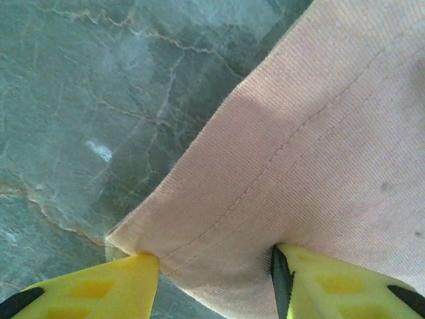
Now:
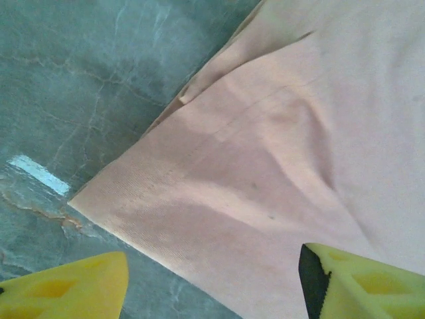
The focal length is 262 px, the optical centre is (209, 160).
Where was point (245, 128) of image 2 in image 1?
[407, 136]
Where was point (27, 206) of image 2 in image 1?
[71, 227]
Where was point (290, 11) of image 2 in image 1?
out of view
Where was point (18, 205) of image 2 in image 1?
[60, 225]
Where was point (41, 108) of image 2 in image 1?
[91, 91]
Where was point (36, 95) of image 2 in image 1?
[85, 70]
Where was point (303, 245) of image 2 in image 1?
on the gripper
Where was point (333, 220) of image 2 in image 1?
out of view
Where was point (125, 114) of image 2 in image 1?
[212, 104]
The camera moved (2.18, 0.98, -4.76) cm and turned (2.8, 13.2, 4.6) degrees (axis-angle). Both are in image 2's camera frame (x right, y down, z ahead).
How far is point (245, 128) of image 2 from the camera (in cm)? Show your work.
Match in image 1: (407, 136)
Lens distortion: small
Without the rotation = (407, 136) rotated by (-2.8, -13.2, -4.6) degrees = (323, 140)
Shift in x = 323 - 245 = 78 px
Pixels from centre = 323 - 209 = 114 px
Depth = (focal length * move right - pixels from centre * move ahead) / shift = (262 * 2.18 - 114 * (-4.76)) / 78 = (571.16 - (-542.64)) / 78 = 1113.8 / 78 = 14.3 cm
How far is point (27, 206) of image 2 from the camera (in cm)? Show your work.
Match in image 1: (71, 227)
Lens distortion: small
Without the rotation = (71, 227) rotated by (-2.8, -13.2, -4.6) degrees = (-14, 269)
Shift in y = 269 - 206 = 63 px
Pixels from centre = 269 - 160 = 109 px
Depth = (focal length * move down - pixels from centre * move ahead) / shift = (262 * 0.98 - 109 * (-4.76)) / 63 = (256.76 - (-518.84)) / 63 = 775.6 / 63 = 12.3 cm
